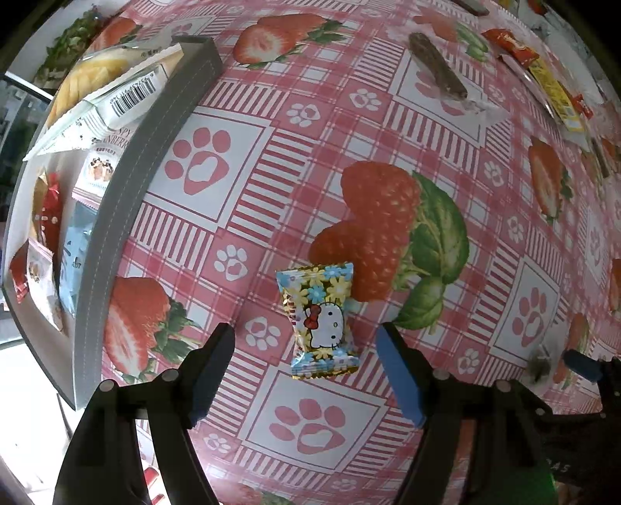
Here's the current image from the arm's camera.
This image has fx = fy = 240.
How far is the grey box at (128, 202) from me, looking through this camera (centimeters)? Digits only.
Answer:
10.8
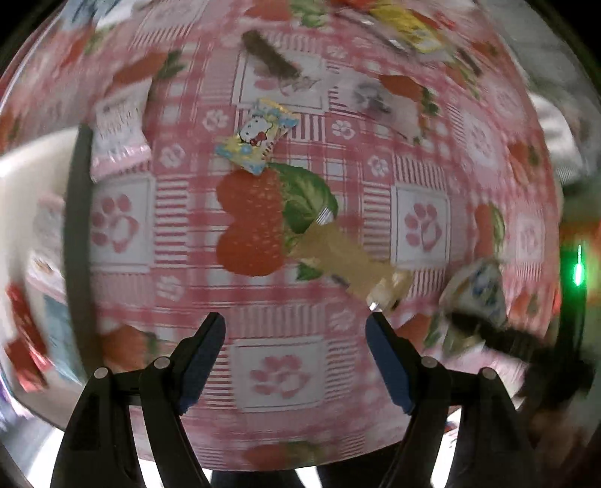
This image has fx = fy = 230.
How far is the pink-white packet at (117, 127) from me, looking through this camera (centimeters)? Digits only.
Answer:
11.5
